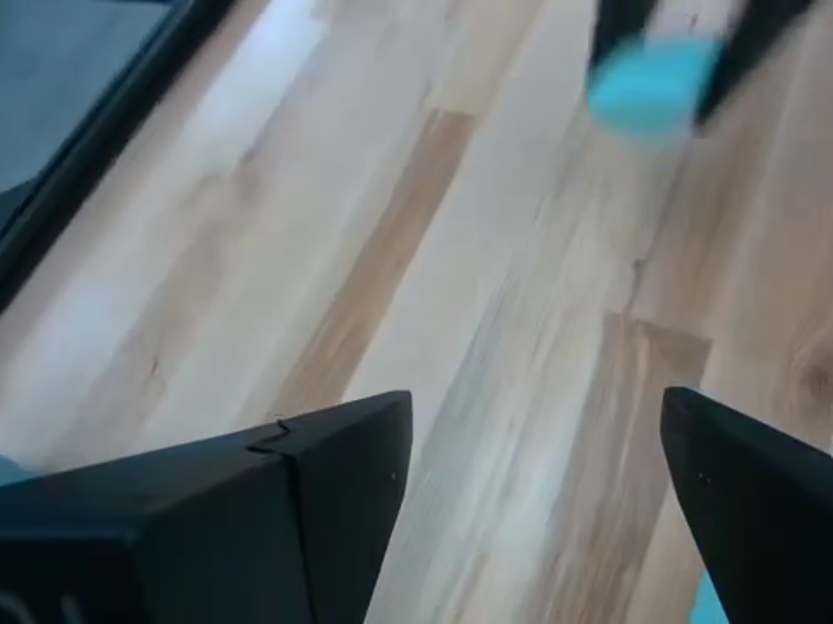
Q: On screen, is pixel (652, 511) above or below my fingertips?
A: Below.
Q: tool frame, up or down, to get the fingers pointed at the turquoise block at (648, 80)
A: Up.
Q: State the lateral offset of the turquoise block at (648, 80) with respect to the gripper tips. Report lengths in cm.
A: Right 5.7 centimeters.
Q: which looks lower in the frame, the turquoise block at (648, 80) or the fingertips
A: The fingertips.
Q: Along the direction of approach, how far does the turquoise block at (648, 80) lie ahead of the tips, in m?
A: 0.153 meters.
